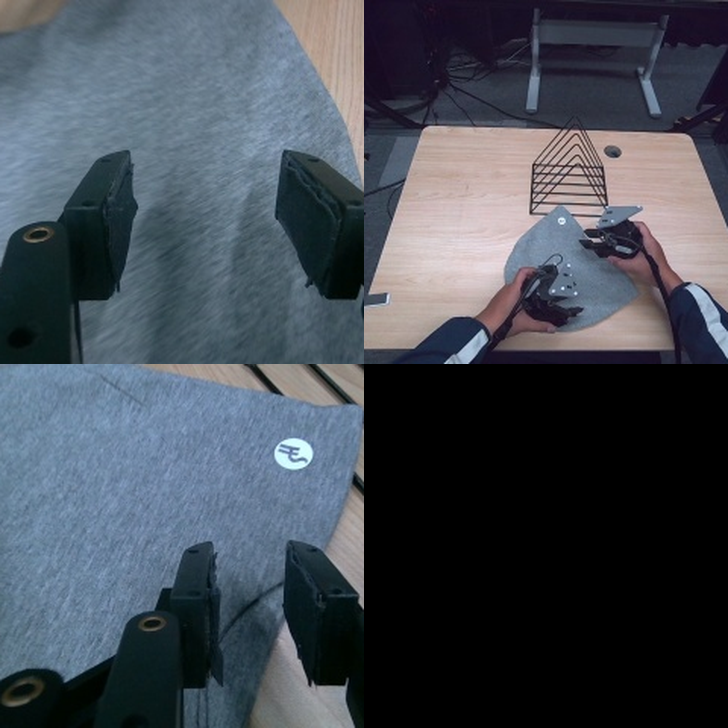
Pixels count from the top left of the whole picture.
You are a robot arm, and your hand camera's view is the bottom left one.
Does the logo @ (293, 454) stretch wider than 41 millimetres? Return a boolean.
False
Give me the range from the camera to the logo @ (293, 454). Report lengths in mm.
About 156 millimetres.
